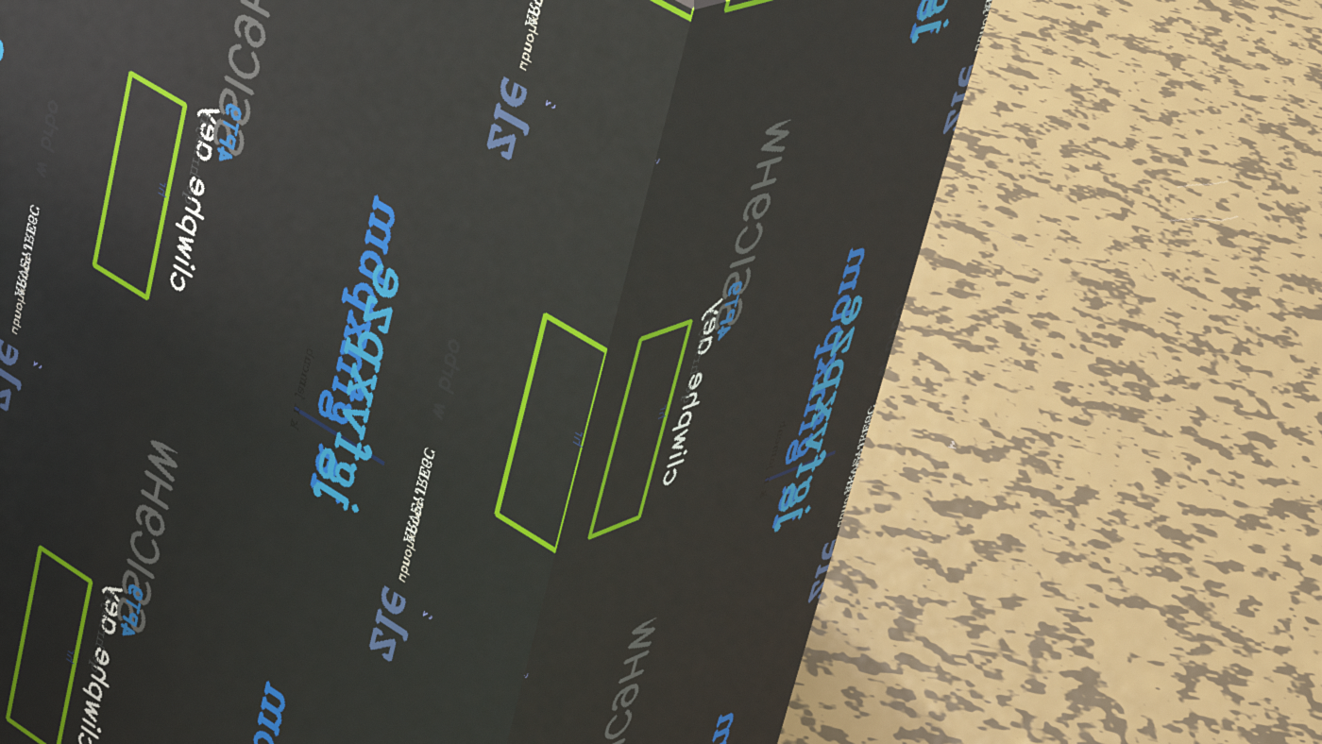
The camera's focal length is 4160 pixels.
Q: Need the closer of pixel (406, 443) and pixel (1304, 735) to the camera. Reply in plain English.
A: Depth-wise, of pixel (406, 443) and pixel (1304, 735), the nearer is pixel (406, 443).
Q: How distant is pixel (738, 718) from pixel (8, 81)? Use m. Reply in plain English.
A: The straight-line distance between pixel (8, 81) and pixel (738, 718) is 0.120m.
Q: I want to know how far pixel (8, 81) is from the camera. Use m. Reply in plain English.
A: Pixel (8, 81) lies at roughly 0.505m from the camera.
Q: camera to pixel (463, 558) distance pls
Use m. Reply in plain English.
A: Seen from the camera, pixel (463, 558) lies at a depth of 0.476m.
